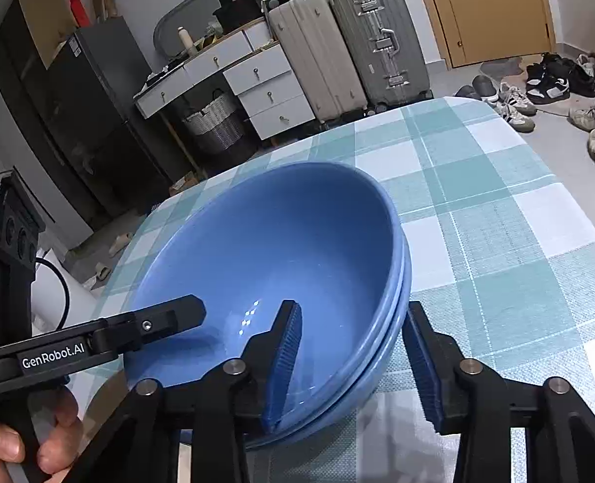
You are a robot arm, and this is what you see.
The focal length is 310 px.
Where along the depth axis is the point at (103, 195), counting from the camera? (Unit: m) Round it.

2.4 meters

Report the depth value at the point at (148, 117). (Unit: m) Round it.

1.8 meters

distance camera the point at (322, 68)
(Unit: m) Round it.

1.5 meters

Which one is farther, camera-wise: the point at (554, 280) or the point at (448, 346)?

The point at (554, 280)

